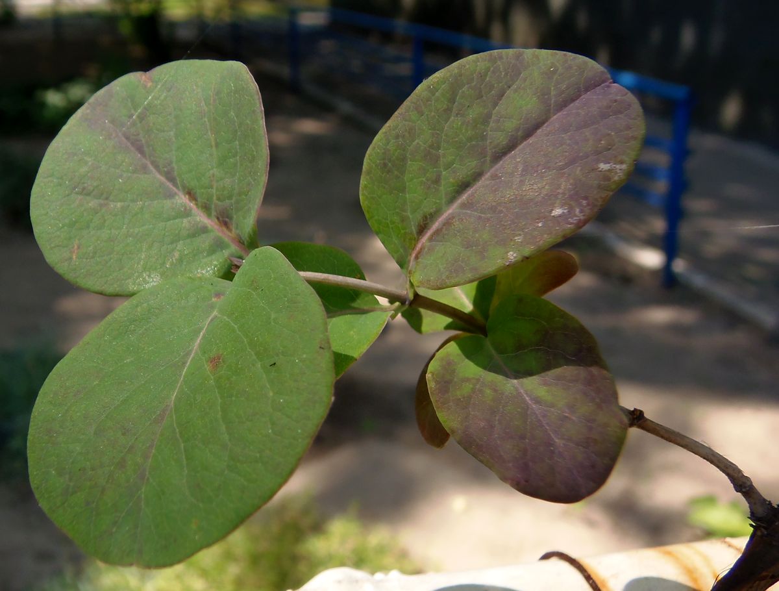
Q1. For the purple-tinged leaf located at <496, 162>, is its width over 2 centimeters? True or false?
A1. True

Q2. For the green leaf located at <183, 413>, is its width over 1.5 centimeters? True or false?
A2. True

Q3. What is the direct line distance between the plant branch located at <390, 296> and the purple-tinged leaf located at <496, 162>? Measure in cm. Roughly is fine. Leave out the unit.
A3. 3

